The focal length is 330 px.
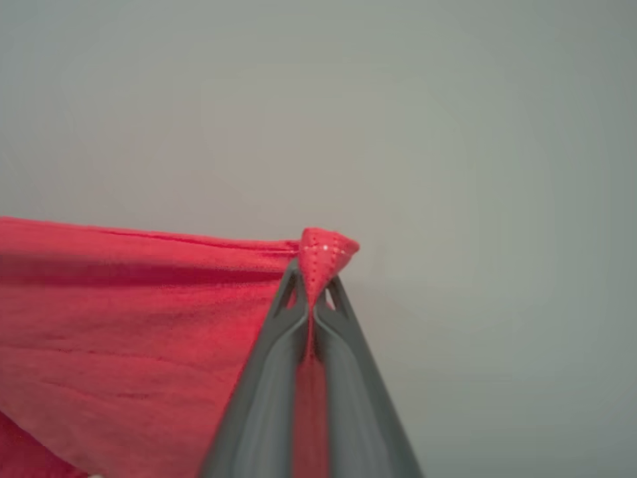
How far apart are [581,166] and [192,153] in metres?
0.301

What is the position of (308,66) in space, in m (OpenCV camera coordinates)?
(-0.008, -0.137, 0.255)

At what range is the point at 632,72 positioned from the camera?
0.233 metres

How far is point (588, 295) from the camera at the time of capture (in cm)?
24.0

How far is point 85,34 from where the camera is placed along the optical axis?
254 mm

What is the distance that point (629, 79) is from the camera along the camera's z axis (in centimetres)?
23.4

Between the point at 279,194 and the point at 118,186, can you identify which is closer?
the point at 279,194

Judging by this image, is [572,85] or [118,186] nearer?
[572,85]

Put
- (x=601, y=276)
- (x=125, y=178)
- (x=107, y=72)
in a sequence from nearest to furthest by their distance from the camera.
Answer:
1. (x=601, y=276)
2. (x=107, y=72)
3. (x=125, y=178)

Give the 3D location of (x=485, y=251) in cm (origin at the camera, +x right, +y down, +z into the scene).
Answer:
(12.6, 1.0, 25.2)

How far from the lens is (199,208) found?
0.976ft

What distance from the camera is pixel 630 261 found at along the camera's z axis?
21.8cm

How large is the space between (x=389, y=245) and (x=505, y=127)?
0.122 metres

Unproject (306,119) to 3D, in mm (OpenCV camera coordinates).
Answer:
(-10, -97, 263)

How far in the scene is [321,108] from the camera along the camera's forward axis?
26.1 cm

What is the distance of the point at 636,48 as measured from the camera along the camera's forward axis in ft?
0.766

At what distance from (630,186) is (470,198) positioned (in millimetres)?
106

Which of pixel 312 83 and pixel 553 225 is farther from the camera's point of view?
pixel 312 83

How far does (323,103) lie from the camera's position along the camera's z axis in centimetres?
26.0

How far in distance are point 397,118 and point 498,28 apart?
0.098 meters

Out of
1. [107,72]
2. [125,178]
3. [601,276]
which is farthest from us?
[125,178]

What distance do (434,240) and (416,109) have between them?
0.337 ft

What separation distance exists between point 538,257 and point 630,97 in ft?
0.437
